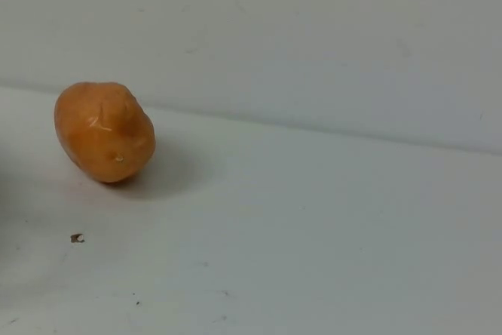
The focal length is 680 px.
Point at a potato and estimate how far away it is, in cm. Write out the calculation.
Pixel: (102, 124)
Edge pixels: (72, 85), (134, 174)
Span in the image = √((134 − 72)² + (174 − 85)²) = 108 px
True span ≈ 7.4 cm
Distance from the camera = focal length × true span / span in the image = 680 × 7.4 / 108 = 46.6 cm
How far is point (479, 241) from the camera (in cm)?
47.2
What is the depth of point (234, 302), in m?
0.388
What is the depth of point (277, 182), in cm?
50.9
